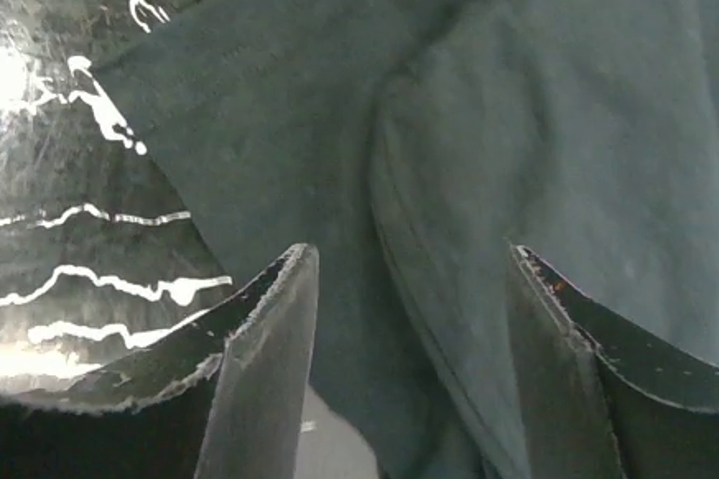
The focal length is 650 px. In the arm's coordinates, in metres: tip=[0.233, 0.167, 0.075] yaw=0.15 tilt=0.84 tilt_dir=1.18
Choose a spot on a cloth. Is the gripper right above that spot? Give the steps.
Cloth: pixel (499, 15)
Going straight down, the gripper lands at: (306, 208)
Error right in the image ≈ 0.069 m
Error up in the image ≈ 0.061 m
Image right, in the arm's axes = (cos(yaw), sin(yaw)) = (cos(0.15), sin(0.15)) = (0.989, 0.149)
Image up, in the arm's axes = (-sin(yaw), cos(yaw)) = (-0.149, 0.989)
Move = error right × image right + error up × image up = 0.069 × (0.989, 0.149) + 0.061 × (-0.149, 0.989) = (0.059, 0.071) m
Goal = tip + move = (0.233, 0.167) + (0.059, 0.071) = (0.292, 0.238) m
Distance to move = √(0.059² + 0.071²) = 0.092 m
Lined up (within 0.02 m)? 0.092 ≥ 0.02, so no
